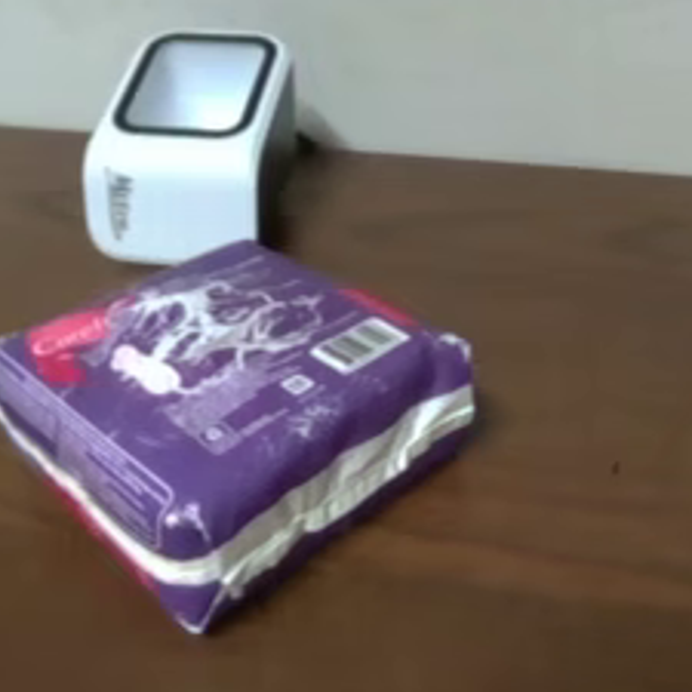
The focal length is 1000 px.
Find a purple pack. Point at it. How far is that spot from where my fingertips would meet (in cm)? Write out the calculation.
Where the fingertips would meet: pixel (419, 663), depth ≈ 9.5 cm
Purple pack: pixel (235, 398), depth ≈ 31.0 cm
Forward = object depth − fingertip depth = 31.0 − 9.5 = 21.5 cm
Right of the fingertips ≈ -5.7 cm
Down from the fingertips ≈ -0.4 cm
Total distance = √(forward² + right² + down²) = √(21.5² + (-5.7)² + (-0.4)²) = 22.2 cm
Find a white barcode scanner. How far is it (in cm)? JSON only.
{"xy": [189, 158], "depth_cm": 46.8}
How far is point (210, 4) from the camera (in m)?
0.594
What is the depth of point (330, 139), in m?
0.626
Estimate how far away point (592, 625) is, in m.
0.308
